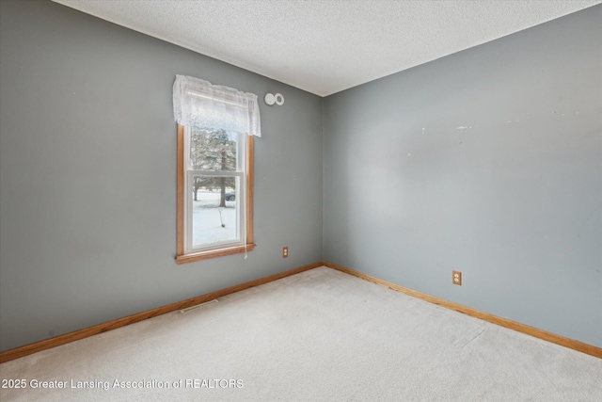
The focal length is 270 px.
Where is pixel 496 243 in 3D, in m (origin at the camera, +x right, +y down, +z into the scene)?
(1.60, 0.35, 2.20)

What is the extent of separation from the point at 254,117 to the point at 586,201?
8.98 ft

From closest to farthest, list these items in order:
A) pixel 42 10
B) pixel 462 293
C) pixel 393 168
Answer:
pixel 42 10
pixel 462 293
pixel 393 168

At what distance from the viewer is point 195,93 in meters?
2.39

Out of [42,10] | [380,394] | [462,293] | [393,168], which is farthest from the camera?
[393,168]

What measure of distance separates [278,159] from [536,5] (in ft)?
7.83

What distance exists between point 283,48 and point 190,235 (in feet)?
6.14

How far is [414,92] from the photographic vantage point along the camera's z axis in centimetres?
269

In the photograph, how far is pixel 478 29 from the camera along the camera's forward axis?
80.7 inches

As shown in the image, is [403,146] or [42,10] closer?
[42,10]

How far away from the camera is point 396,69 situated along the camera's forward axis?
2.75 m

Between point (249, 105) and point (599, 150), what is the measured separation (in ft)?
9.04

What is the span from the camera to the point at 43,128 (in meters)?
1.76

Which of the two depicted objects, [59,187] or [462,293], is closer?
[59,187]

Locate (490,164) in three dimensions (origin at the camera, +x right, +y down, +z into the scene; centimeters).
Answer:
(156, -30, 221)

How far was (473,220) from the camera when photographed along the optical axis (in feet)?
7.60

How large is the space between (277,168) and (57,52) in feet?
6.51

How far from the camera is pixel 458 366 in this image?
5.39 ft

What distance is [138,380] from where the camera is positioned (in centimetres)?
150

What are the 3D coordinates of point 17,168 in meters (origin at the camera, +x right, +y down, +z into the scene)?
(-1.78, -0.21, 1.68)

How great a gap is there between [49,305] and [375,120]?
324cm

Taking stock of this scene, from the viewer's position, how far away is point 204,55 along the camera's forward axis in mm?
2477

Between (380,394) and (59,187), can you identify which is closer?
(380,394)
